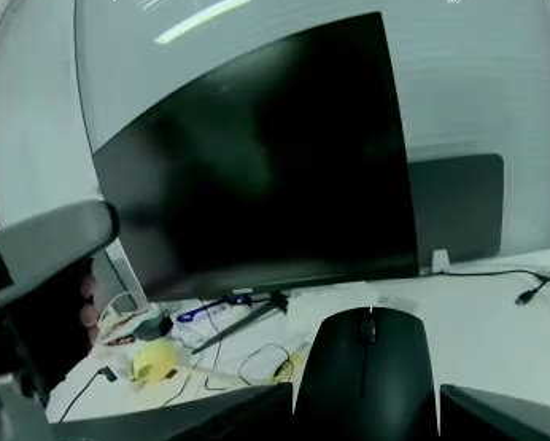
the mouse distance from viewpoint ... 6.7 cm
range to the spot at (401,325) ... 9.9 cm
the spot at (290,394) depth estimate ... 9.5 cm
